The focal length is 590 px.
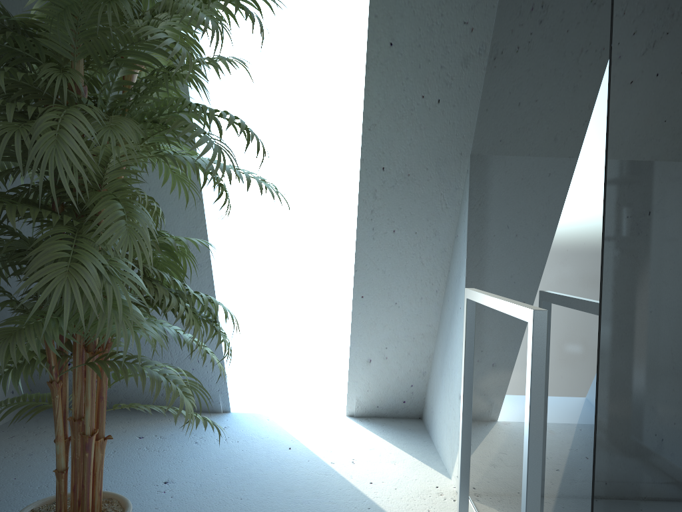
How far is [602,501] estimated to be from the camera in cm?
238

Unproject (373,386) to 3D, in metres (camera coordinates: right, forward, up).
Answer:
(0.18, 3.25, -0.72)

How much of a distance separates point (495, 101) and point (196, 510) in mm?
1796

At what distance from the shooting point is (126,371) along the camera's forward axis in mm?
1423

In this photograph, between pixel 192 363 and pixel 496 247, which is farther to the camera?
pixel 192 363

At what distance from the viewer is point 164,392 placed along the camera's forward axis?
10.8 feet

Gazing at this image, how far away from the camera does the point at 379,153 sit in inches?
93.8

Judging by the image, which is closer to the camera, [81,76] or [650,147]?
[81,76]

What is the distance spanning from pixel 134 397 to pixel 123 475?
93 cm

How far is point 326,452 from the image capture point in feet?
9.19

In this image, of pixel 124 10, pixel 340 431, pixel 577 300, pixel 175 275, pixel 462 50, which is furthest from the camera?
pixel 340 431

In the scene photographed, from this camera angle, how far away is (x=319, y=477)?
249 cm

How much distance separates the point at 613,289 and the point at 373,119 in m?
1.19

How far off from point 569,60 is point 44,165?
3.72 feet

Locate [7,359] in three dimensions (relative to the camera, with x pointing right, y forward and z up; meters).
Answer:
(-0.71, 1.26, -0.22)

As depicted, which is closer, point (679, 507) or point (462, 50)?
point (462, 50)

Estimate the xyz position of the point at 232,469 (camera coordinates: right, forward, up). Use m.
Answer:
(-0.47, 2.55, -0.92)

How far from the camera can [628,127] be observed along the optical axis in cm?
230

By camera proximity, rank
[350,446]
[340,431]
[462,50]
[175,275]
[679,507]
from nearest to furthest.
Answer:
[175,275] → [462,50] → [679,507] → [350,446] → [340,431]

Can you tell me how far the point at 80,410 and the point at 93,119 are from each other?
2.47 feet

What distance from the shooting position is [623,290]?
2.39 meters

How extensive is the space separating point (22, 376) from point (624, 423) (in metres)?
3.01

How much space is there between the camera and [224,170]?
52.7 inches
